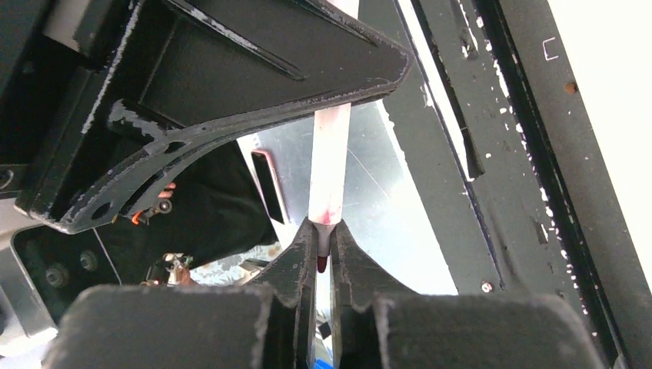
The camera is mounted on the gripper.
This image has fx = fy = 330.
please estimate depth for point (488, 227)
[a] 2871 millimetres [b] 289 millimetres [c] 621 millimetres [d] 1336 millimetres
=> [b] 289 millimetres
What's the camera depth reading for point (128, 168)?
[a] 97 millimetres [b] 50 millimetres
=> [a] 97 millimetres
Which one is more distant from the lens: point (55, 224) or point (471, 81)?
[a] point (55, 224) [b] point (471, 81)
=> [b] point (471, 81)
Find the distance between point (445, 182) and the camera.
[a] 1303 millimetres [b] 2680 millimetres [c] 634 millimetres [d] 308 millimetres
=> [d] 308 millimetres
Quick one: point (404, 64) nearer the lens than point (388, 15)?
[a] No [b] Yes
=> [b] Yes
